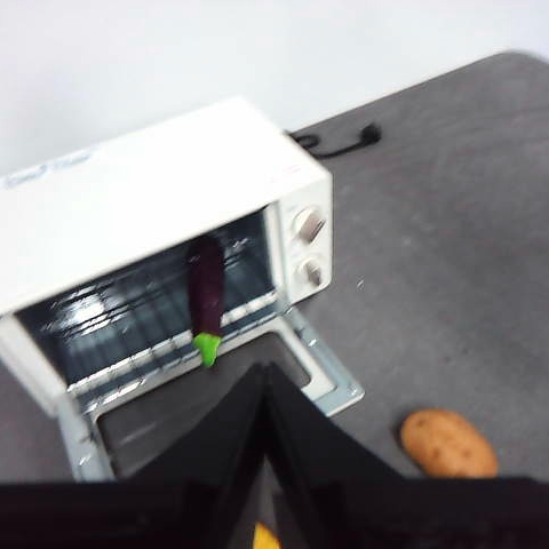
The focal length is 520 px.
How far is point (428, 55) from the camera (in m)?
1.011
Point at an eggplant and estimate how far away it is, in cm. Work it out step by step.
Position in the image: (206, 287)
Edges: (189, 301), (223, 301)
Apparent size = 223 − 189 = 34 px
Actual size ≈ 3.7 cm
Depth = focal length × actual size ÷ apparent size = 520 × 3.7 ÷ 34 = 56.6 cm
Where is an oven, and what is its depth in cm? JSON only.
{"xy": [135, 200], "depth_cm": 52.7}
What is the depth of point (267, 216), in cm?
52.6
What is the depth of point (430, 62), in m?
1.025
